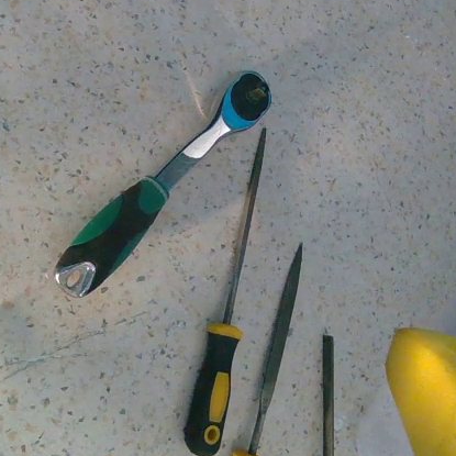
### If the robot turns its camera a little to the left, does the green ratchet move toward the middle of the view?
a. yes
b. no
a. yes

### The green ratchet would end up on which side, right or left, if the picture were turned through 360°?
a. right
b. left
b. left

